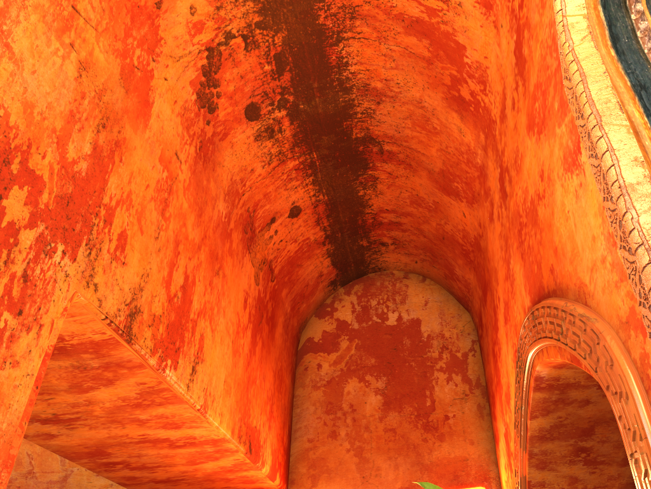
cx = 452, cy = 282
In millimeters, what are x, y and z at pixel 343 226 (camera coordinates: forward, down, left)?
(5763, -599, 1207)

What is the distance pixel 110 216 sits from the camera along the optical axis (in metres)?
2.50

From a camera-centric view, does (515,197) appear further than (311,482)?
No

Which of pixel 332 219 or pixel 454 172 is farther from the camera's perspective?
pixel 332 219

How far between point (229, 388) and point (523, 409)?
2.09 m

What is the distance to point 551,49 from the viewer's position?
2377mm

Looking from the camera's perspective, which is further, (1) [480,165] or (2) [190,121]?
(1) [480,165]

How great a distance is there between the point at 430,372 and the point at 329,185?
2.27 metres

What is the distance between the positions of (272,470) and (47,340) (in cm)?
310

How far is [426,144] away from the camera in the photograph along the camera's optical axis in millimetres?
4813

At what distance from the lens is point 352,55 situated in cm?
424

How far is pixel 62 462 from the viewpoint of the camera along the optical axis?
536cm

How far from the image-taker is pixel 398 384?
585 cm

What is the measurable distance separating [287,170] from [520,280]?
2.47 metres

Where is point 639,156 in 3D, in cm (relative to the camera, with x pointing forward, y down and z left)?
(157, -36, -53)

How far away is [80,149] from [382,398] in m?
3.98

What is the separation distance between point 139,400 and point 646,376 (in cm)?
284

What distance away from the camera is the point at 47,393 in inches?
115

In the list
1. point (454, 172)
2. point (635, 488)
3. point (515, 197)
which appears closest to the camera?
point (515, 197)

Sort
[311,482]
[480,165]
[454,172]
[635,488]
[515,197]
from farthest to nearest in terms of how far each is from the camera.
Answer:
[311,482], [454,172], [480,165], [635,488], [515,197]

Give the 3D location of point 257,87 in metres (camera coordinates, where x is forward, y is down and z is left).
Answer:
(4.00, -1.44, 1.49)

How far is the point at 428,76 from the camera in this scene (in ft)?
13.8

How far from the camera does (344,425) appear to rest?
18.3ft
